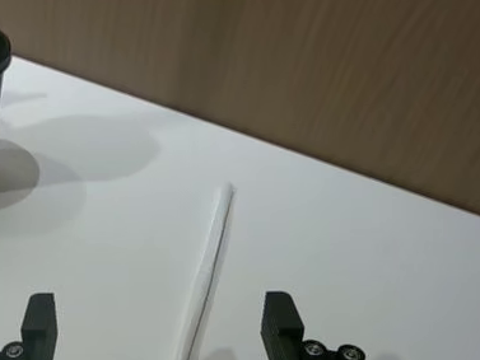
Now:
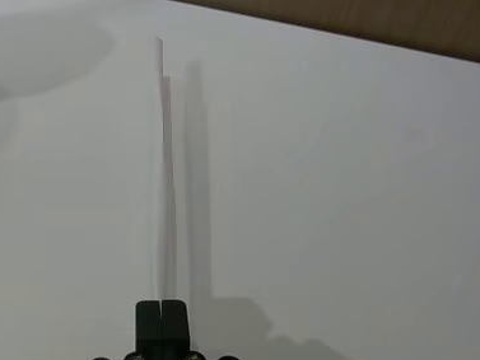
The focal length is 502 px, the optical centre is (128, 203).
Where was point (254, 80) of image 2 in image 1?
[266, 193]
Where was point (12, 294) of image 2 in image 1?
[74, 325]
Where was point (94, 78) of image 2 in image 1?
[143, 174]
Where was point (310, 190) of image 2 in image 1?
[301, 282]
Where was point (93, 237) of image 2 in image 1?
[136, 293]
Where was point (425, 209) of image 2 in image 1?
[390, 309]
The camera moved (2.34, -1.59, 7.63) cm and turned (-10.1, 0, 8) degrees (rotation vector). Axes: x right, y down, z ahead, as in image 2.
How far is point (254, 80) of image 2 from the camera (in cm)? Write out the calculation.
In image 1: (266, 193)
Lens distortion: small
With the camera's turn undone = (266, 193) rotated by (10.1, 0, -8) degrees = (260, 84)
Disparity in x = 260 − 254 = 6 px, too small to triangulate
Estimated depth ≈ 30.8 cm
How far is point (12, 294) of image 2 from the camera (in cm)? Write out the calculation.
In image 1: (74, 325)
Lens distortion: small
With the camera's turn undone = (74, 325) rotated by (10.1, 0, -8) degrees = (86, 241)
Disparity in x = 86 − 12 = 74 px
Pixels from centre = 86 − 128 = -42 px
Depth = (focal length × move right − pixels from centre × move ahead) ÷ disparity = (502 × 2.34 − (-42) × 7.63) ÷ 74 = (1174.68 − (-320.46)) ÷ 74 = 1495.14 ÷ 74 = 20.2 cm
